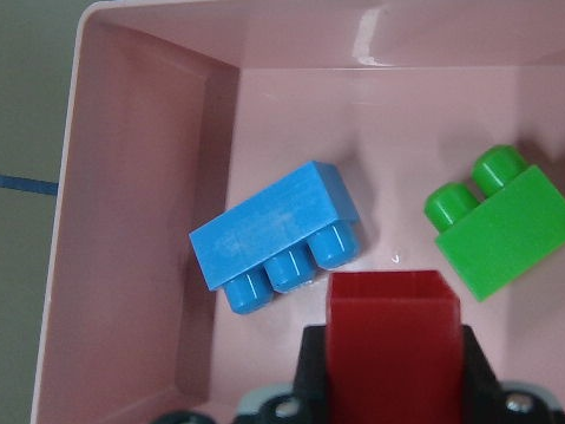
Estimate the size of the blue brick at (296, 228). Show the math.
Real span ≈ 9.9 cm
Opposite edges: (204, 276), (350, 200)
Apparent span = √((350 − 204)² + (276 − 200)²) = 165 px
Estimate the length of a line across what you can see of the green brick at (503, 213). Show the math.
Real span ≈ 6.2 cm
Opposite edges: (445, 256), (549, 180)
Apparent span = √((549 − 445)² + (256 − 180)²) = 129 px
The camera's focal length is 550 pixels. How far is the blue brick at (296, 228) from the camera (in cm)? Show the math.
Distance from the camera = focal length × real span / apparent span = 550 × 9.9 / 165 = 33.0 cm
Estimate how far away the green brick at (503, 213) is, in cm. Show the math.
Distance from the camera = focal length × real span / apparent span = 550 × 6.2 / 129 = 26.4 cm
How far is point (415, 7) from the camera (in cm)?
24.4
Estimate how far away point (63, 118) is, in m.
0.440
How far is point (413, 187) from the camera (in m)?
0.322
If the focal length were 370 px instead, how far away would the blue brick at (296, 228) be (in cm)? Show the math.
Distance from the camera = focal length × real span / apparent span = 370 × 9.9 / 165 = 22.2 cm
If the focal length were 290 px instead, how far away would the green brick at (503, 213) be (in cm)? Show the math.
Distance from the camera = focal length × real span / apparent span = 290 × 6.2 / 129 = 13.9 cm
